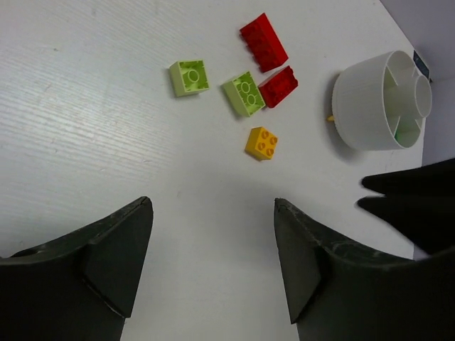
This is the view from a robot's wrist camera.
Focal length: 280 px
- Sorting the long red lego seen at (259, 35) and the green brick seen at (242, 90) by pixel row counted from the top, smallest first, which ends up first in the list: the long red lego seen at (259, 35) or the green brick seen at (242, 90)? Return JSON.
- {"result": "the long red lego"}
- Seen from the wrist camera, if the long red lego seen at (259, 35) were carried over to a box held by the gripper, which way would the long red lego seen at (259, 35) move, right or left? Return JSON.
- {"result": "left"}
